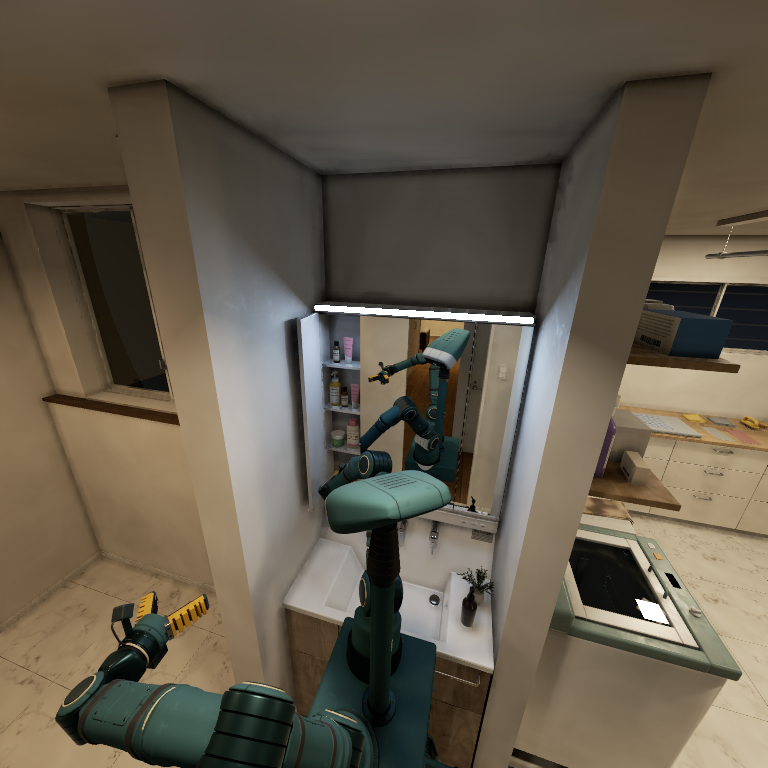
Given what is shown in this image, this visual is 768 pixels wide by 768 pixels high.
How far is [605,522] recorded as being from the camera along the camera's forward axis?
168.2cm

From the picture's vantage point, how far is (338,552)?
4.891 ft

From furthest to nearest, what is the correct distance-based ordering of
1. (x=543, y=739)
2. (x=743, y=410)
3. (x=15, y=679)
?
(x=743, y=410) > (x=15, y=679) > (x=543, y=739)

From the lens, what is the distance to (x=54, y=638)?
1.866 meters

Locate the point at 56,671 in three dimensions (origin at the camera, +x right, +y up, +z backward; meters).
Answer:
(-1.760, -1.545, -1.716)

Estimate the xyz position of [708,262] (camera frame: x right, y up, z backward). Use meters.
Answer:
(2.682, 1.004, -2.640)

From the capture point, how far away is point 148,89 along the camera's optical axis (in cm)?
60.7

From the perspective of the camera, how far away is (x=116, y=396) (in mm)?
1971

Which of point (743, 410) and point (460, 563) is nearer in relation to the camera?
point (460, 563)

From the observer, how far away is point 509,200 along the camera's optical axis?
1.057 metres

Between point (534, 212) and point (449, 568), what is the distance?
56.76 inches

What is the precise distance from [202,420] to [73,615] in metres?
2.282

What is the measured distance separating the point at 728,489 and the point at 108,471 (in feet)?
15.220

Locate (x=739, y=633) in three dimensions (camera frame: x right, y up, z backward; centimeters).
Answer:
(221.0, -155.1, -198.5)

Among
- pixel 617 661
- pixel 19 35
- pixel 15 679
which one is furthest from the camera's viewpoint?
pixel 15 679

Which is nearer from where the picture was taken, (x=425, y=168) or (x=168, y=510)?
(x=425, y=168)

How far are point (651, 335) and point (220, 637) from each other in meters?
2.560

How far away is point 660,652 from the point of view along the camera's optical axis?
1065 millimetres

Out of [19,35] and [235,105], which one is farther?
[235,105]

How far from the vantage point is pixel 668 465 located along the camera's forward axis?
2688mm

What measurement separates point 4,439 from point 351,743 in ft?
8.038

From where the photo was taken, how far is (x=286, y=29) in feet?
1.511

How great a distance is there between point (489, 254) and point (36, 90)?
46.56 inches
